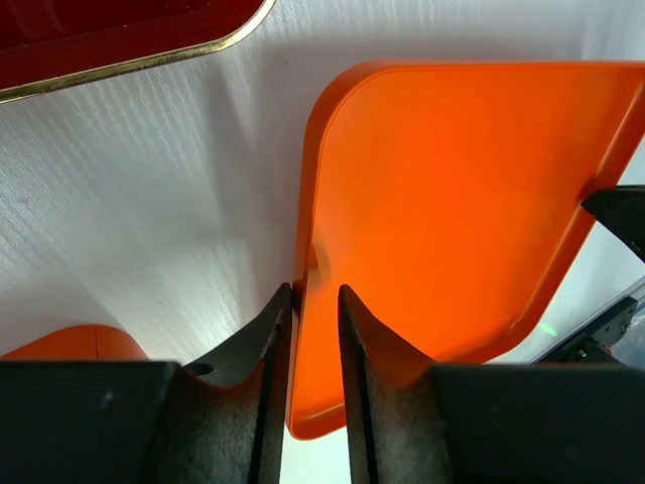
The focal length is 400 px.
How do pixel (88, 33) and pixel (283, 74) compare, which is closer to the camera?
pixel (88, 33)
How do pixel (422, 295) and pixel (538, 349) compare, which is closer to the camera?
pixel (422, 295)
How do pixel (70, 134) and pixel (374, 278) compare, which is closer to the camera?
pixel (70, 134)
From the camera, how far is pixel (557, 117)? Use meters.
0.176
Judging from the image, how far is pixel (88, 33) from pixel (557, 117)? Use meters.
0.183
